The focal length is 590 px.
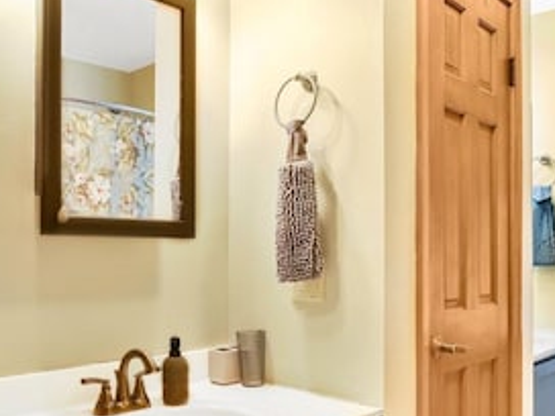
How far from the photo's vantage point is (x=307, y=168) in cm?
164

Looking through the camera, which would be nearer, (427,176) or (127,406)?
(127,406)

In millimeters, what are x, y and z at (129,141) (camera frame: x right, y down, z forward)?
(-415, -180, 1637)

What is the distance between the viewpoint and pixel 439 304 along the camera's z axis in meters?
1.79

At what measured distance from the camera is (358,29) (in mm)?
1649

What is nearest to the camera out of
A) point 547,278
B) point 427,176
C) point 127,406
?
point 127,406

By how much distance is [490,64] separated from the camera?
2146mm

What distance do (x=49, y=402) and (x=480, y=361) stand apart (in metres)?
1.35

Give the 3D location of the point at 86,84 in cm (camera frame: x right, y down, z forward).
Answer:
(-50, -32, 155)

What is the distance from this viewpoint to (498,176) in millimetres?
2149

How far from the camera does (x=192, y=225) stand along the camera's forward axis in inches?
69.9

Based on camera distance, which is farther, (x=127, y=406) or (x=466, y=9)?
(x=466, y=9)

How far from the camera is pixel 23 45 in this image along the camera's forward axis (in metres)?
1.44

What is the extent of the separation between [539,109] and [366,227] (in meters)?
2.09

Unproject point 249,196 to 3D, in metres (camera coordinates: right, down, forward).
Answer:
(-0.09, -0.03, 1.86)

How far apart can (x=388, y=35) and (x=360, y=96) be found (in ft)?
0.56

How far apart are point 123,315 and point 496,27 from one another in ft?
5.25

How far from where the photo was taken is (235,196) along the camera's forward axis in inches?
74.8

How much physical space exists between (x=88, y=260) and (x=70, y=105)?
1.33 ft

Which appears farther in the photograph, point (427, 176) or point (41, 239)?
point (427, 176)

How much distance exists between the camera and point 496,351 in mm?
2066

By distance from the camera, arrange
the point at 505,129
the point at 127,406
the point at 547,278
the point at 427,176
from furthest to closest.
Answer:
1. the point at 547,278
2. the point at 505,129
3. the point at 427,176
4. the point at 127,406

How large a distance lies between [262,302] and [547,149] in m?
2.09
